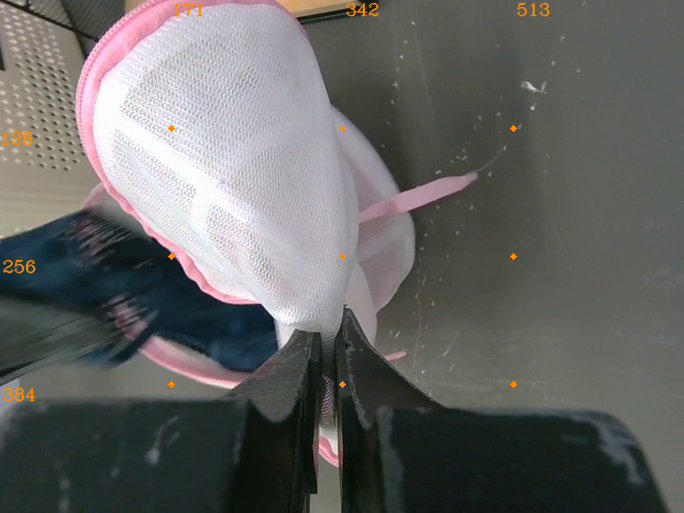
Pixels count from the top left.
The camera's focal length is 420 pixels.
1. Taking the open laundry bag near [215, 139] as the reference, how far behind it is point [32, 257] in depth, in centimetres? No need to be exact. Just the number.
5
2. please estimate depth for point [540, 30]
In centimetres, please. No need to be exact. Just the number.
22
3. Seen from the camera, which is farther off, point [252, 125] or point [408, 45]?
point [408, 45]
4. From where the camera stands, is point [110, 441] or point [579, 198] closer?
point [110, 441]
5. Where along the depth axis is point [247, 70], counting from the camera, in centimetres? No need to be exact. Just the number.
11
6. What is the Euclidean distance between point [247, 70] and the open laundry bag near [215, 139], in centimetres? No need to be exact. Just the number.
2
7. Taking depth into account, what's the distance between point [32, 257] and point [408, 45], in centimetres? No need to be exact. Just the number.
23
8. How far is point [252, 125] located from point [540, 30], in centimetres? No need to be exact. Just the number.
19
